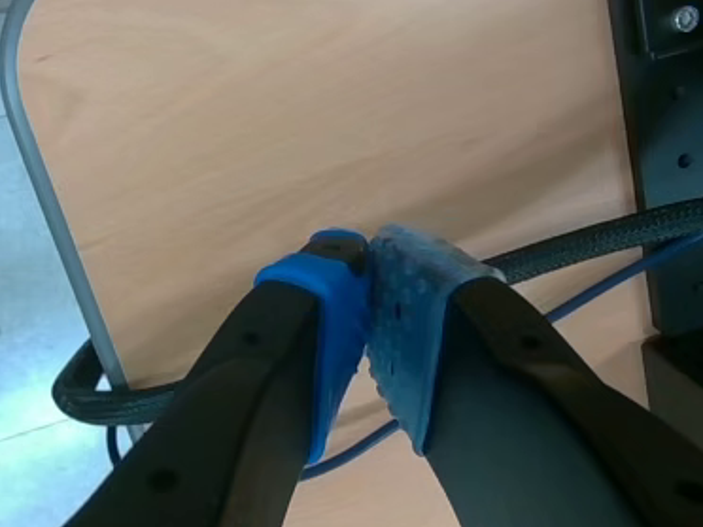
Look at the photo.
Question: Please report the distance between the lens and the point at <10, 509>. (Unit: inches) No need to be exact. Leave out the unit.
Answer: 46

Question: For my depth test, please say which of the point at <369, 312> and the point at <36, 448> is the farther object.
Answer: point at <36, 448>

Question: Which object has the greater depth, the point at <135, 363> or the point at <571, 407>?
Answer: point at <135, 363>

